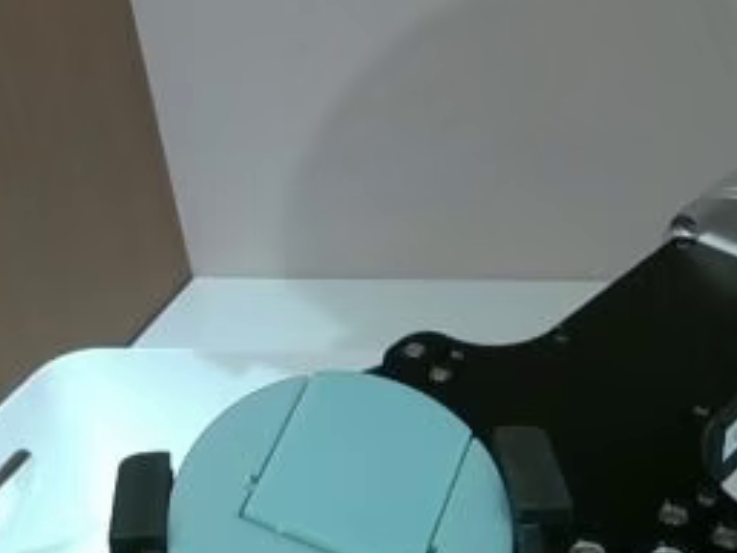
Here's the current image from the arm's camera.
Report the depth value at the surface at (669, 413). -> 0.250 metres.
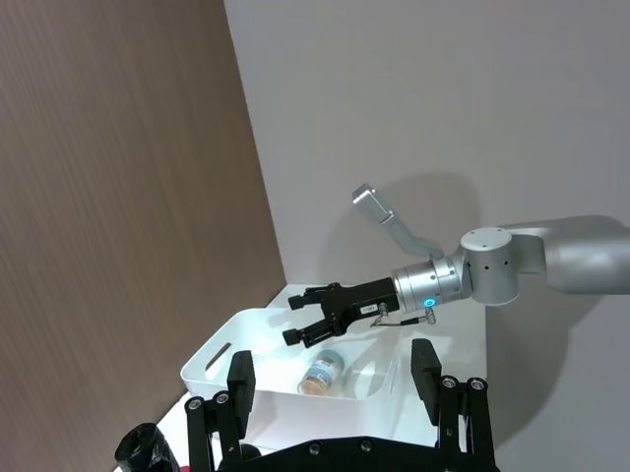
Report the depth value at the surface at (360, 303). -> 0.482 metres.
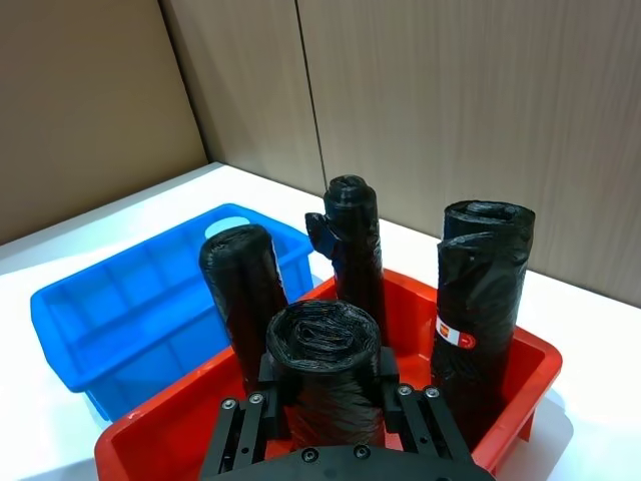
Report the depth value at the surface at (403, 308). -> 0.327 metres.
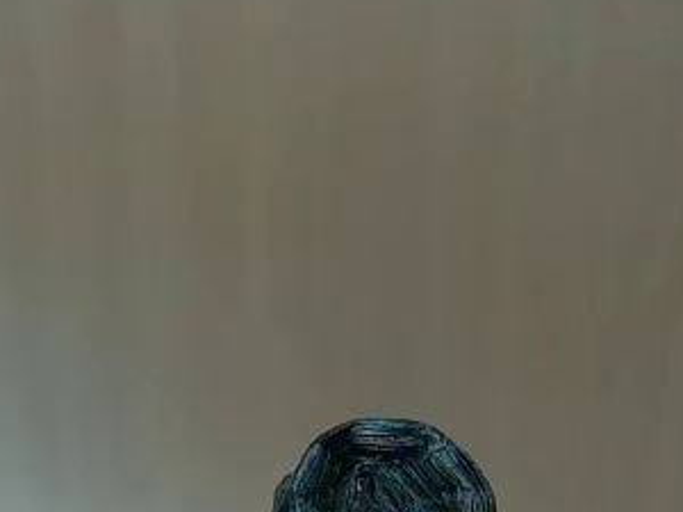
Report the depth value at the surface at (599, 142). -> 0.359 metres.
